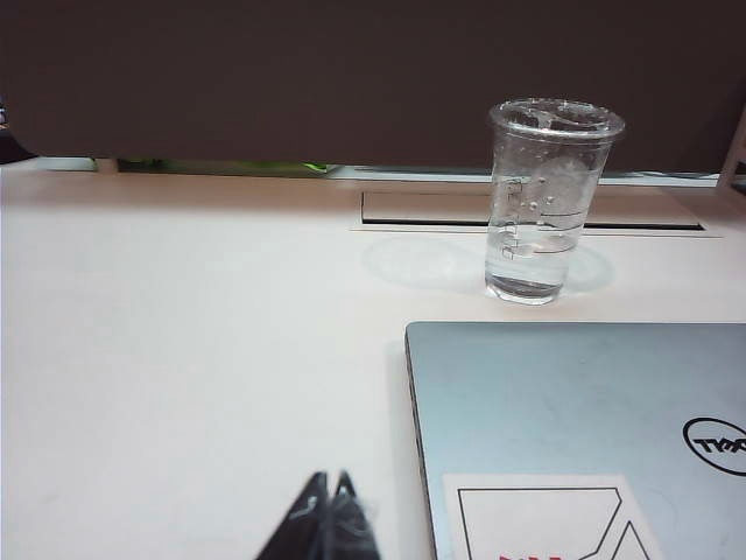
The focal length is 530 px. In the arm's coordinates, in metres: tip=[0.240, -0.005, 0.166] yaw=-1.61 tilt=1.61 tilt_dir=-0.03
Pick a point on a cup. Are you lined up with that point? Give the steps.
Cup: pixel (553, 142)
Where the gripper would land if it went straight down: below the picture
Offset right in the picture ≈ 0.120 m
Offset up in the picture ≈ 0.297 m
Picture right, in the arm's axes = (cos(yaw), sin(yaw)) = (cos(-1.61), sin(-1.61)) = (-0.039, -0.999)
Picture up, in the arm's axes = (-sin(yaw), cos(yaw)) = (0.999, -0.039)
Move = offset right × picture right + offset up × picture up = 0.120 × (-0.039, -0.999) + 0.297 × (0.999, -0.039) = (0.292, -0.131) m
Target = tip + move = (0.240, -0.005) + (0.292, -0.131) = (0.532, -0.136) m
Length of the move = √(0.292² + (-0.131)²) = 0.320 m
Lined up (within 0.02 m)? 0.320 ≥ 0.02, so no
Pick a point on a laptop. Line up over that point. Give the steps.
Laptop: pixel (532, 408)
Where the gripper would land if it went straight down: below the picture
Offset right in the picture ≈ 0.094 m
Offset up in the picture ≈ 0.172 m
Picture right, in the arm's axes = (cos(yaw), sin(yaw)) = (cos(-1.61), sin(-1.61)) = (-0.039, -0.999)
Picture up, in the arm's axes = (-sin(yaw), cos(yaw)) = (0.999, -0.039)
Move = offset right × picture right + offset up × picture up = 0.094 × (-0.039, -0.999) + 0.172 × (0.999, -0.039) = (0.168, -0.101) m
Target = tip + move = (0.240, -0.005) + (0.168, -0.101) = (0.408, -0.106) m
Length of the move = √(0.168² + (-0.101)²) = 0.196 m
Lined up before moving (within 0.02 m)? 0.196 ≥ 0.02, so no
